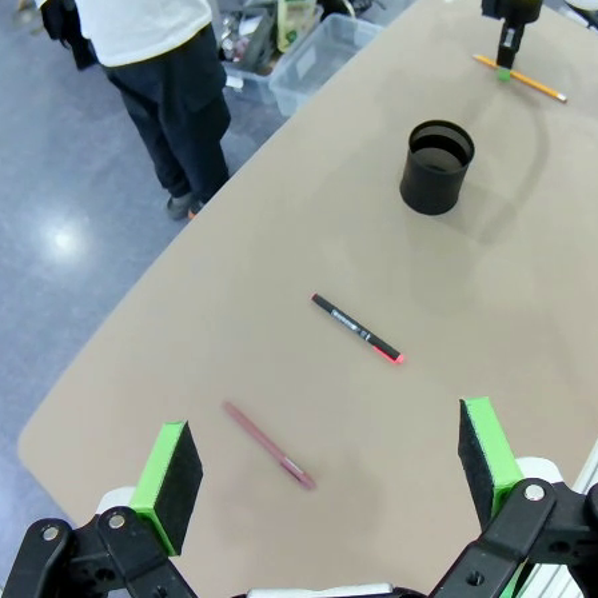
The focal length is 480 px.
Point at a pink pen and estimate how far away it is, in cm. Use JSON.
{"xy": [288, 465], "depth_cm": 52.0}
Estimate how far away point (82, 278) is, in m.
1.684
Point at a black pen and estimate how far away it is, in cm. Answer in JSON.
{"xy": [381, 347], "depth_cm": 56.5}
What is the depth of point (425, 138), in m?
0.591
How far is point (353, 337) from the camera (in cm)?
58.0
